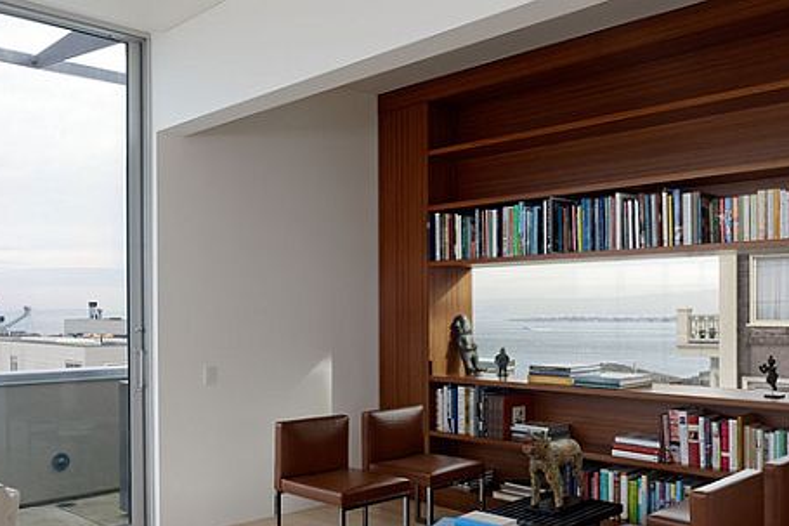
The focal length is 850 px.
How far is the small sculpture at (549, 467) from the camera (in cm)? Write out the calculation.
Opposite edges: (558, 438), (558, 508)
Real size ~ 32.5 cm
Apparent size = 508 - 438 = 70 px
Depth = focal length * real size / apparent size = 850 * 32.5 / 70 = 394.6 cm
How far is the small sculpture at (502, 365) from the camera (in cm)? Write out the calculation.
Opposite edges: (504, 347), (500, 378)
Real size ~ 19.5 cm
Apparent size = sqrt((504 - 500)**2 + (378 - 347)**2) = 31 px
Depth = focal length * real size / apparent size = 850 * 19.5 / 31 = 534.7 cm
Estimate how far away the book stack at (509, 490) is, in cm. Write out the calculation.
Opposite edges: (492, 492), (531, 492)
Real size ~ 23.4 cm
Apparent size = 531 - 492 = 39 px
Depth = focal length * real size / apparent size = 850 * 23.4 / 39 = 510.0 cm
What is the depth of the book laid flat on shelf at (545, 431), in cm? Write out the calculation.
Opposite edges: (510, 431), (572, 431)
Real size ~ 36.6 cm
Apparent size = 572 - 510 = 62 px
Depth = focal length * real size / apparent size = 850 * 36.6 / 62 = 501.8 cm
